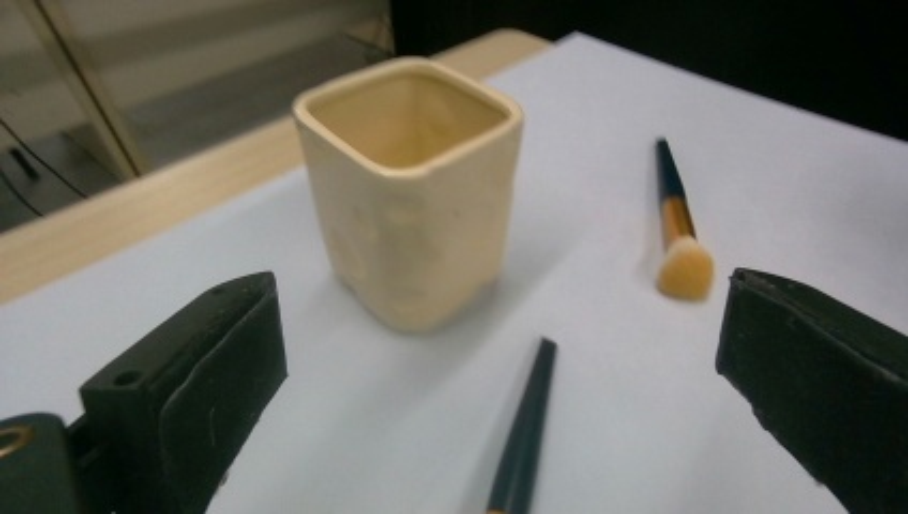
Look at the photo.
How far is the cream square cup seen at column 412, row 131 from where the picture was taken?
It's about 25.9 cm away.
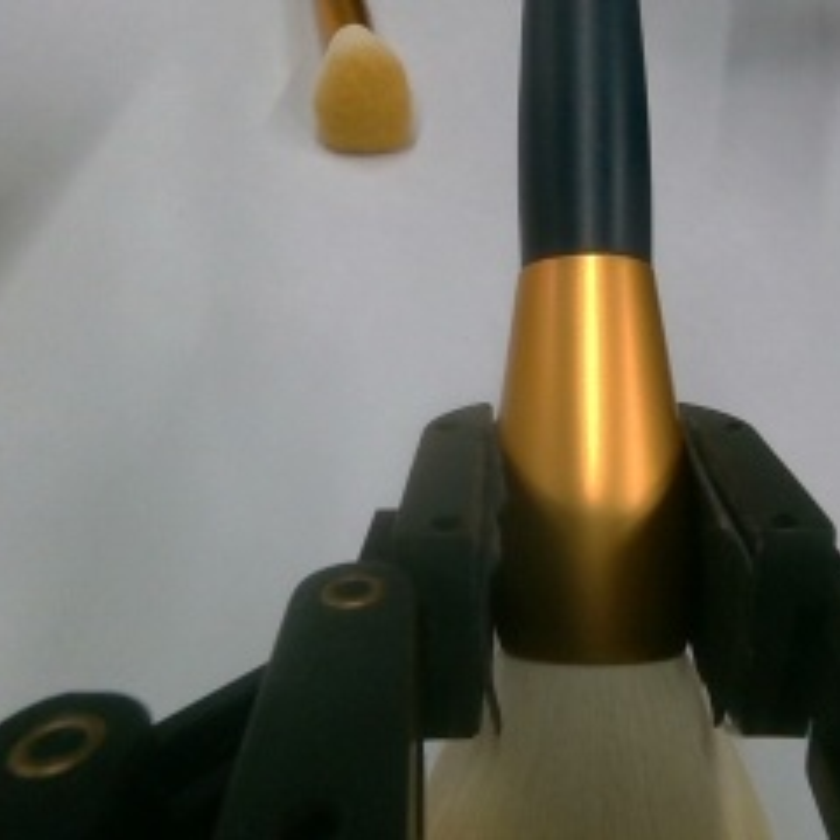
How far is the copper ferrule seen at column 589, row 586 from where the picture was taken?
It's about 7.7 cm away.
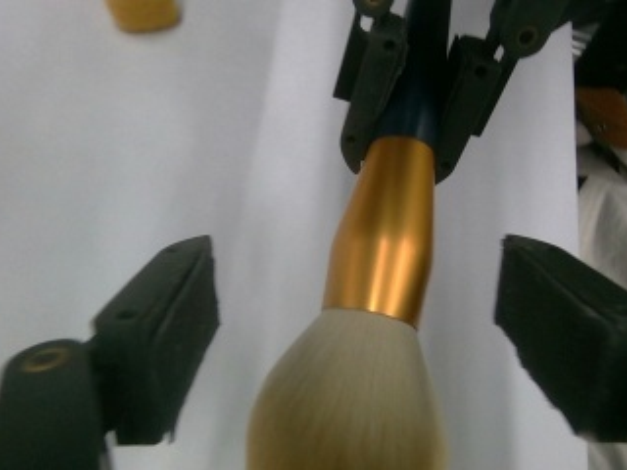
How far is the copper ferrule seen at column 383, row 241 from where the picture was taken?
It's about 9.5 cm away.
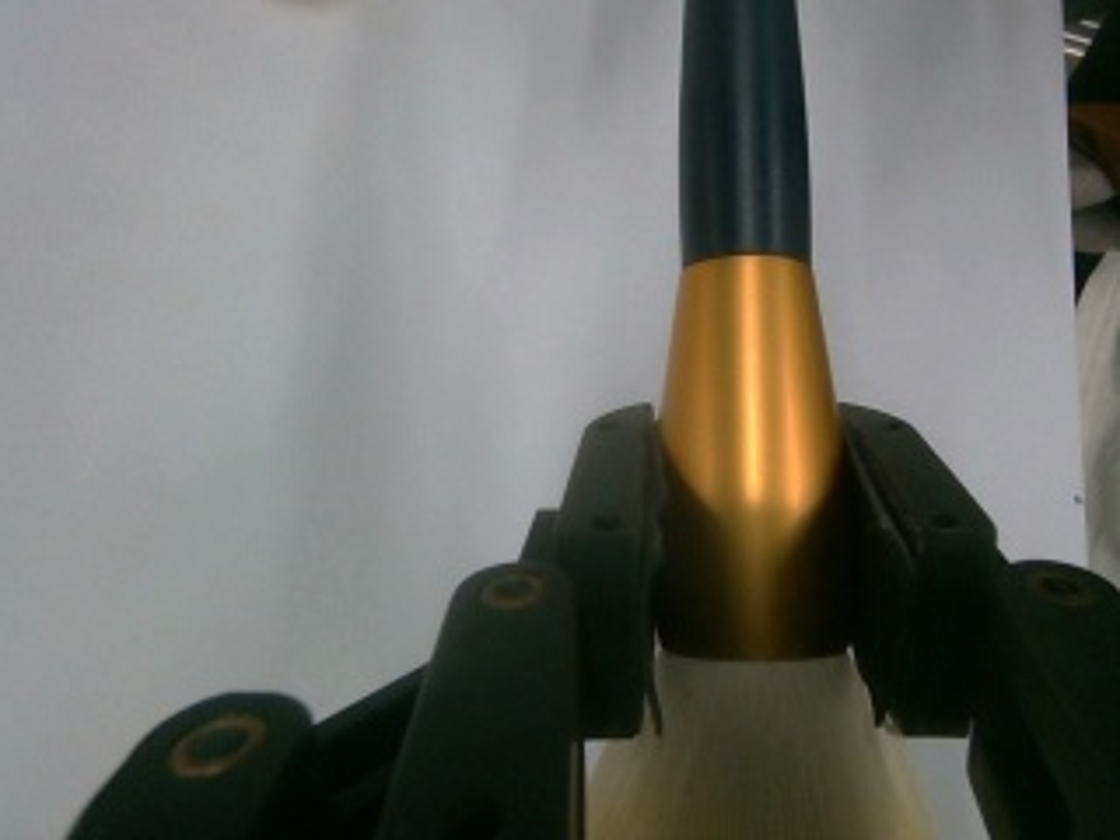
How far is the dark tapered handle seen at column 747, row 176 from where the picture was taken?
It's about 8.1 cm away.
